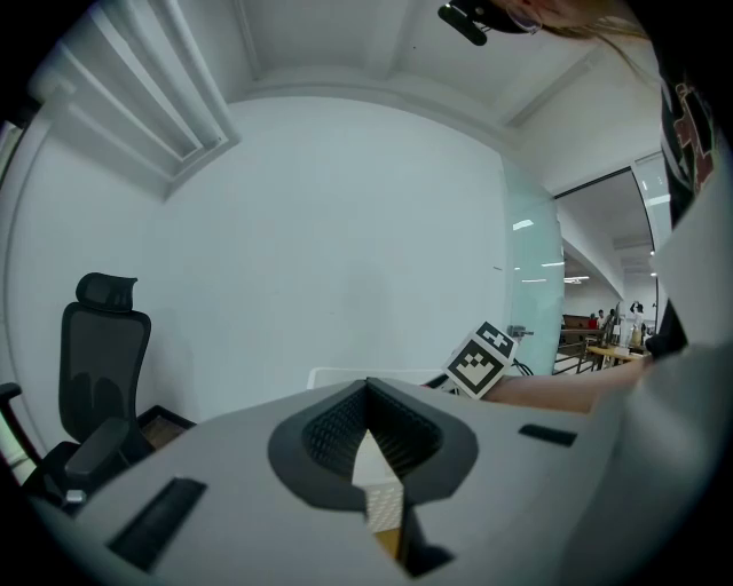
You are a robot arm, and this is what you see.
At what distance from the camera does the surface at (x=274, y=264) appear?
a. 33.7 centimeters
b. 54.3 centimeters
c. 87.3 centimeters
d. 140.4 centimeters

c.

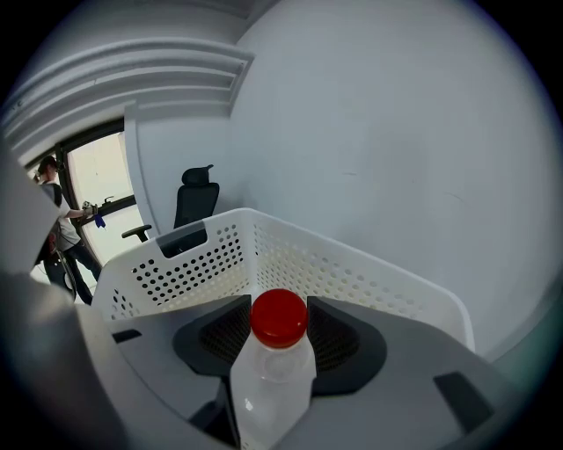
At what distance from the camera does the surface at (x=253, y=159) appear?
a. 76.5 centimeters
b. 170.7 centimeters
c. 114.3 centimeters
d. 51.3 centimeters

c.

